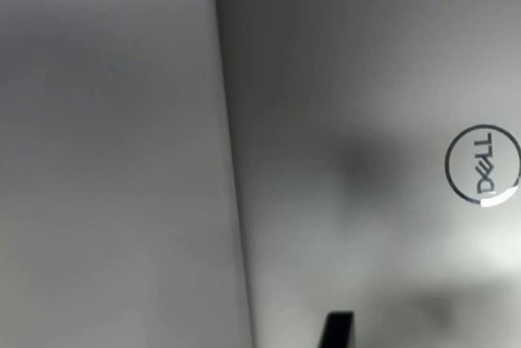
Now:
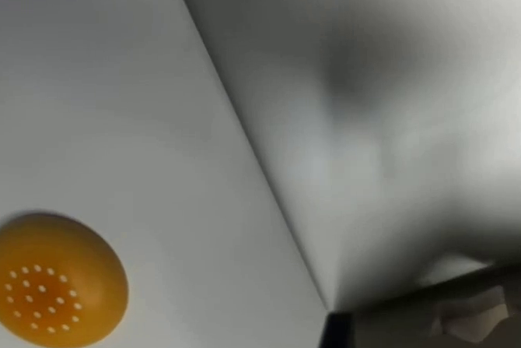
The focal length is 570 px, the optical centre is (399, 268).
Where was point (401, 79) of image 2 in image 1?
out of view
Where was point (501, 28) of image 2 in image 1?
[495, 332]
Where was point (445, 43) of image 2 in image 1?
[446, 331]
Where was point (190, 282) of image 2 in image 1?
out of view
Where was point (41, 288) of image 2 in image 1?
out of view
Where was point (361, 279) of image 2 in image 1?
out of view
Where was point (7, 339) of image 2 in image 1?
out of view
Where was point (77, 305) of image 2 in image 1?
out of view
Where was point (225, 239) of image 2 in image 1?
out of view
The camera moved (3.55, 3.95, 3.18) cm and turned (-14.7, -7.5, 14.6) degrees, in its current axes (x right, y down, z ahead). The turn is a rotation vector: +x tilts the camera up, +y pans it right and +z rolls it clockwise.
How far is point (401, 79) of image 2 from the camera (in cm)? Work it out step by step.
In image 1: out of view, so can't triangulate
Estimated depth ~ 22.6 cm
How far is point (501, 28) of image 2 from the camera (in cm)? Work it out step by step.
In image 1: (495, 332)
Lens distortion: small
With the camera's turn undone = (495, 332) rotated by (14.7, 7.5, -14.6) degrees = (570, 149)
Disparity in y = 149 - 28 = 121 px
Pixels from centre = 149 - 268 = -119 px
Depth = (focal length * move down - pixels from centre * move ahead) / disparity = (570 * 3.95 - (-119) * 3.18) / 121 = (2251.5 - (-378.42)) / 121 = 2629.92 / 121 = 21.7 cm
